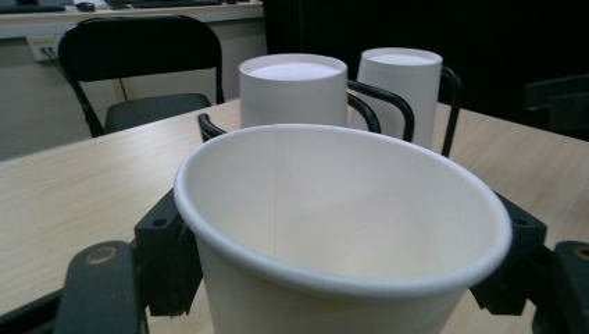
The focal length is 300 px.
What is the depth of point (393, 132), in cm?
21.0
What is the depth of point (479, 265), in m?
0.05
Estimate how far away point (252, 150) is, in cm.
9.2
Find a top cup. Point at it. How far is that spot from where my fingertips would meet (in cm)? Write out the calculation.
Where the fingertips would meet: pixel (320, 187), depth ≈ 11.4 cm
Top cup: pixel (293, 84), depth ≈ 13.2 cm
Ahead = object depth − fingertip depth = 13.2 − 11.4 = 1.8 cm
Right of the fingertips ≈ -1.0 cm
Down from the fingertips ≈ -4.4 cm
Total distance = √(ahead² + right² + down²) = √(1.8² + (-1.0)² + (-4.4)²) = 4.9 cm
